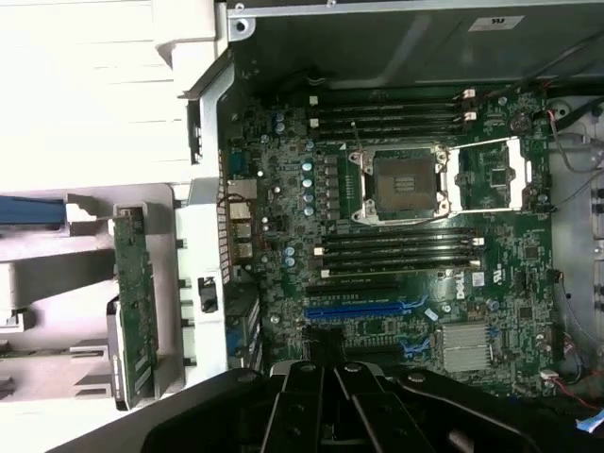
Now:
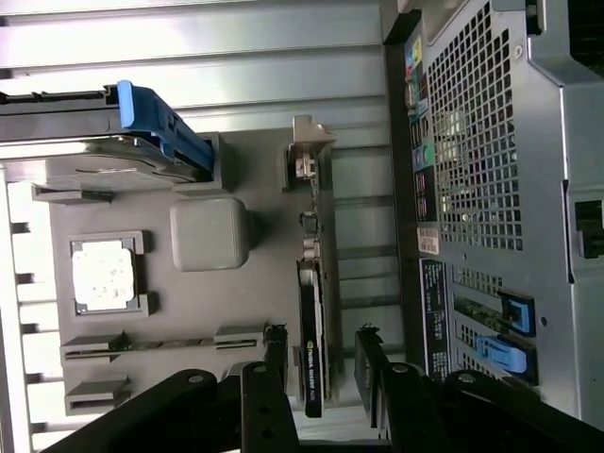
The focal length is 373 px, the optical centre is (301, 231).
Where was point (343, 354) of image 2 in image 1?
[183, 362]
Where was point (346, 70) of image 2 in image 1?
hidden
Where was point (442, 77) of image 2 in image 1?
hidden
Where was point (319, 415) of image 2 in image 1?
[124, 409]
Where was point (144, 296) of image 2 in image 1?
[21, 315]
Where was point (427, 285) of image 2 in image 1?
hidden
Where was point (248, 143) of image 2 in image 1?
[107, 196]
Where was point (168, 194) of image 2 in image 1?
[43, 235]
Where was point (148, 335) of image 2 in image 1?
[26, 345]
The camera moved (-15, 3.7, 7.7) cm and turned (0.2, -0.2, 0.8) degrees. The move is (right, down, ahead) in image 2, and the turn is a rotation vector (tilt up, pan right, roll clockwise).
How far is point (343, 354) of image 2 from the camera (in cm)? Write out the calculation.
Same point in image 1: (183, 362)
Lens distortion: small
Corrected for the turn = (183, 362) rotated by (-0.2, 0.2, -0.8) degrees = (186, 365)
Disparity in x = 186 - 343 = -157 px
Pixels from centre = 186 - 301 = -115 px
Depth = (focal length × move right - pixels from centre × move ahead) / disparity = (373 × (-15) - (-115) × 7.7) / (-157) = (-5595 - (-885.5)) / (-157) = -4709.5 / (-157) = 30.0 cm
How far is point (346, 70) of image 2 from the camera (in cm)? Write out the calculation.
Same point in image 1: hidden, so can't triangulate
Depth by eye ≈ 29.0 cm
